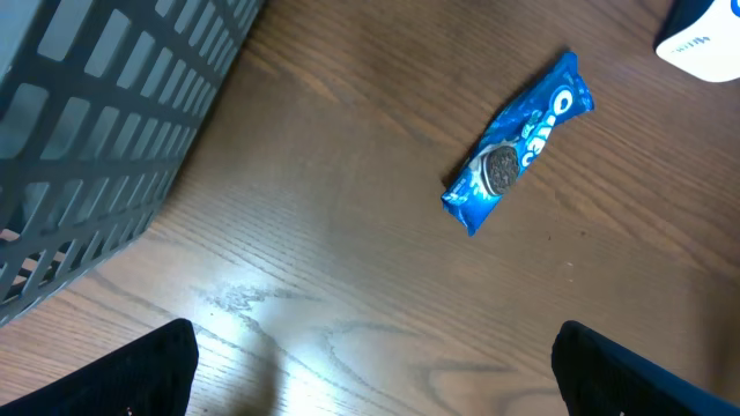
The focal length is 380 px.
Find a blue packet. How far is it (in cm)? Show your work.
Location: (556, 99)
Endpoints: (450, 211), (579, 76)
Size in the image = sqrt((579 - 450)**2 + (211 - 76)**2) = 187 px
Actual size ~ 17.6 cm
Distance from the camera = focal length * actual size / size in the image = 380 * 17.6 / 187 = 35.8 cm
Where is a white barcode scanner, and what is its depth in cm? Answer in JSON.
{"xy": [697, 42], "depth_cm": 35.7}
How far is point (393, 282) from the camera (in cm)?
38.2
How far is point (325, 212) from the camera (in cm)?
36.7
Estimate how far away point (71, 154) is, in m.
0.151
